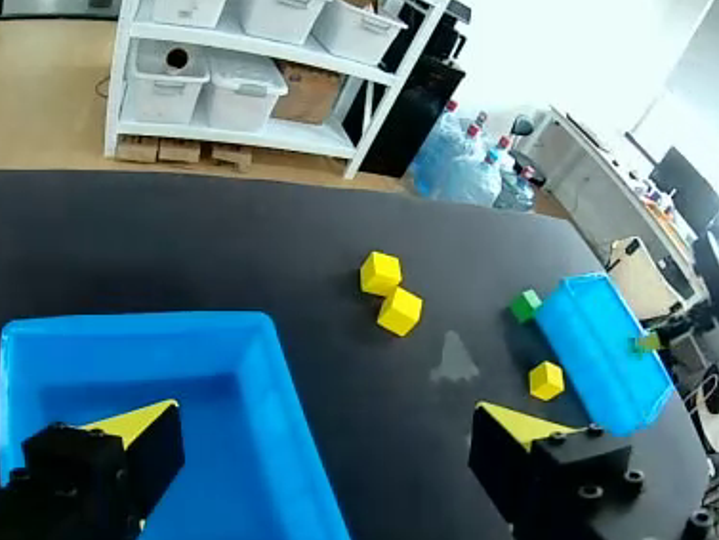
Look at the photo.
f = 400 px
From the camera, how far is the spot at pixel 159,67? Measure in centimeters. 116.7 centimeters
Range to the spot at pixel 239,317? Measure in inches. 9.5 inches
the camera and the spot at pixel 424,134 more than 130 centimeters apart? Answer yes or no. yes
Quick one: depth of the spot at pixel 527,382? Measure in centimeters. 43.4 centimeters
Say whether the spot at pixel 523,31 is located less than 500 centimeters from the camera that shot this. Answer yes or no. yes
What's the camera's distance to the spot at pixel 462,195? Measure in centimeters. 182.2 centimeters
